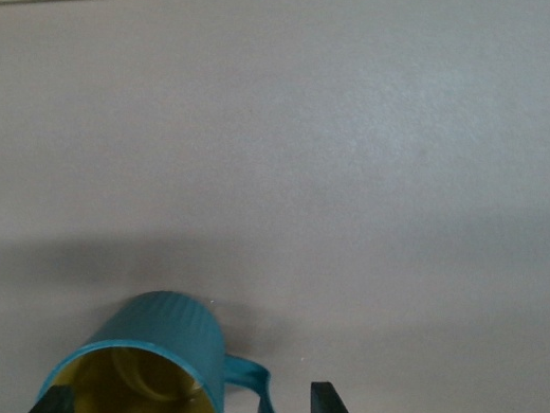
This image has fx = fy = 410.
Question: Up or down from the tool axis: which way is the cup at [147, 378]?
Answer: Down

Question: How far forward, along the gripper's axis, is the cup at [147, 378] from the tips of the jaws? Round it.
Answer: About 0.08 meters

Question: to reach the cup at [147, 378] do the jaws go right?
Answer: No

